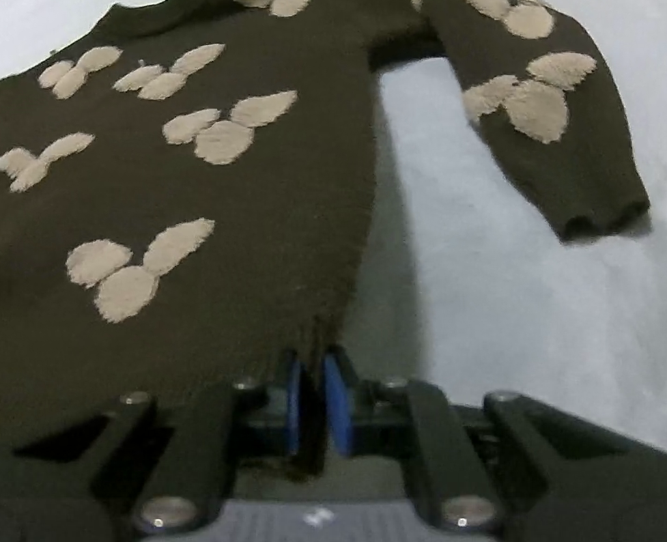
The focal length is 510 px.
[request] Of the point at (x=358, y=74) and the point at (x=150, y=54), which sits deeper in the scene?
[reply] The point at (x=150, y=54).
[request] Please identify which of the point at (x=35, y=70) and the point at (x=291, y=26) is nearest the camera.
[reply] The point at (x=291, y=26).
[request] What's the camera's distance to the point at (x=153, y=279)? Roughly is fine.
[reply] ~234mm.
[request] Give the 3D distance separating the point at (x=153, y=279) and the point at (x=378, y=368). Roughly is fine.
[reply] ~117mm.
